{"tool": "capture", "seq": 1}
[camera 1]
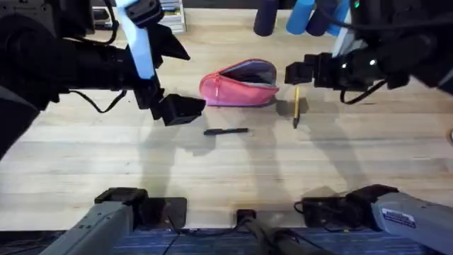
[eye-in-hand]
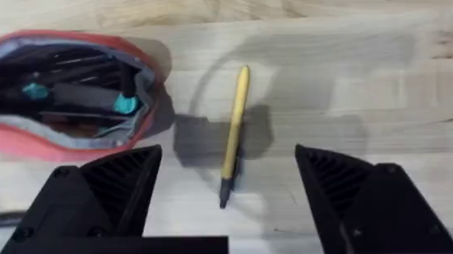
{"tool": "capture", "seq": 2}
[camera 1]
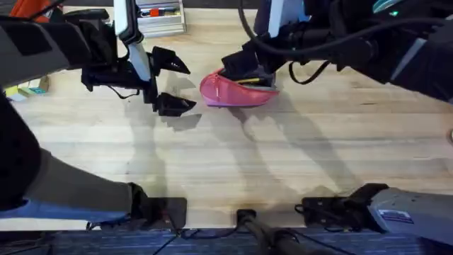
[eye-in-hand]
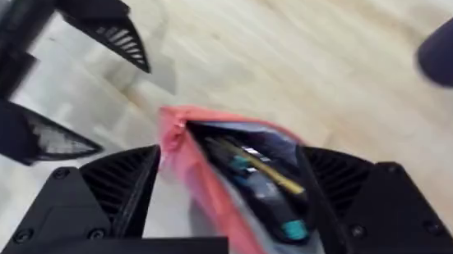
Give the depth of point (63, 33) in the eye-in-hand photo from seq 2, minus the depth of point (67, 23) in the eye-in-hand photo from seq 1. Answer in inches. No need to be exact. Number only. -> 5
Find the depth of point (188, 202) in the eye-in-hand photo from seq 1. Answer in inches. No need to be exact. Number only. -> 13
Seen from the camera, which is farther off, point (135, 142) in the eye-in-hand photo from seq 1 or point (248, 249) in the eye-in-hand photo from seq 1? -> point (248, 249) in the eye-in-hand photo from seq 1
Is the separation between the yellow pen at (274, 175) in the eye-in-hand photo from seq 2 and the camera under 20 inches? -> Yes
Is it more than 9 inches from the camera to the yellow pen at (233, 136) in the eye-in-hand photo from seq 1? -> Yes
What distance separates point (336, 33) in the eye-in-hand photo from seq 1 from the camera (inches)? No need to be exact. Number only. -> 11
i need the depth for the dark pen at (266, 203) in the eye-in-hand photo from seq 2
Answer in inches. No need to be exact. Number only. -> 13
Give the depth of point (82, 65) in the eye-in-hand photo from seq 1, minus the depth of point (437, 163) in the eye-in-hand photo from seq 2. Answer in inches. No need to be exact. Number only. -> -3
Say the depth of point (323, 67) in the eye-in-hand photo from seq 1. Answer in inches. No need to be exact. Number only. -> 12
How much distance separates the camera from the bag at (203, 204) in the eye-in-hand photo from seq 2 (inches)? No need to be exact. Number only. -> 12
